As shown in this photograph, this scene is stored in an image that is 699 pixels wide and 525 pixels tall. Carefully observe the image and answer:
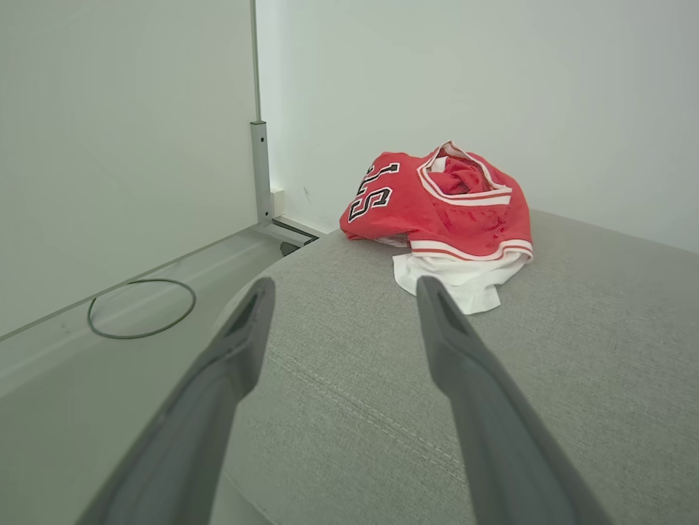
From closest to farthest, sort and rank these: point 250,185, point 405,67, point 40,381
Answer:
point 40,381 → point 405,67 → point 250,185

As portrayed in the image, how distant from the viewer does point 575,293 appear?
340mm

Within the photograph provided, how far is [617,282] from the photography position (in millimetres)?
356

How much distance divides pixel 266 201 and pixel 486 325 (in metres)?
0.883

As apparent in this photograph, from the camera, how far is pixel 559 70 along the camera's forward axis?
648 millimetres

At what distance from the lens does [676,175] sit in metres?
0.599

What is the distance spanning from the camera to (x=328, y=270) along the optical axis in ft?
1.283

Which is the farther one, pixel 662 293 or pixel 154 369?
pixel 154 369

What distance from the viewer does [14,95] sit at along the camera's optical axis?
0.556 metres

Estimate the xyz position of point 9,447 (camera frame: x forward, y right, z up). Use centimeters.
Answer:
(52.8, -55.8, -30.3)

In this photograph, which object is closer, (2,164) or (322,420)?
(322,420)

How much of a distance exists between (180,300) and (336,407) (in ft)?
2.482

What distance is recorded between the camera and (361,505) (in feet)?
0.706

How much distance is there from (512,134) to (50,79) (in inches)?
33.73

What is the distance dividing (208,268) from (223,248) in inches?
3.73

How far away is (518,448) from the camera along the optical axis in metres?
0.060

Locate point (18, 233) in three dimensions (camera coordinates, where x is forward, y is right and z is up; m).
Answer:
(0.616, -0.605, 0.054)
